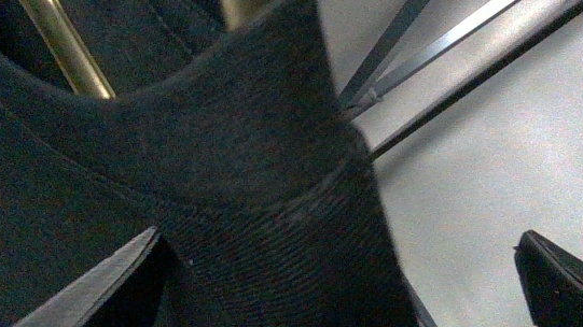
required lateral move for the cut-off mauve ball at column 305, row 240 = Not found
black shirt position in the image = column 259, row 221
